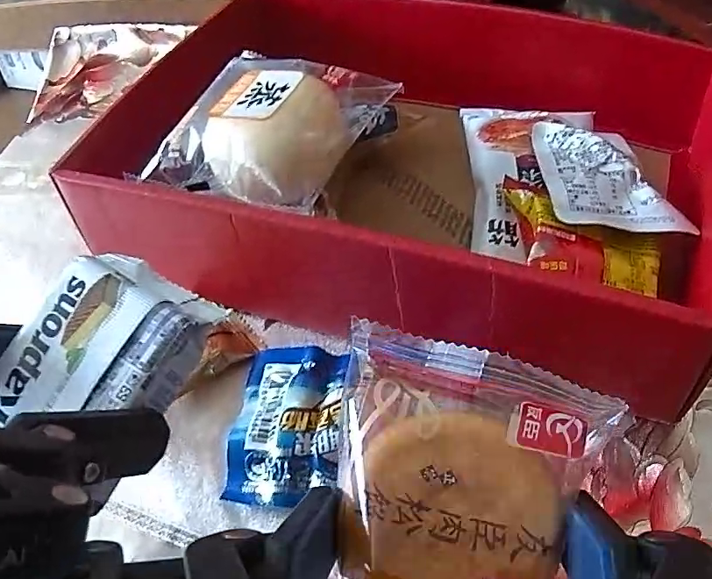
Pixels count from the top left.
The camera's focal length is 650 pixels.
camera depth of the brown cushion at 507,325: Not found
red box pixel: 406,278
closer to viewer point 680,156 vs point 432,556: Point 432,556
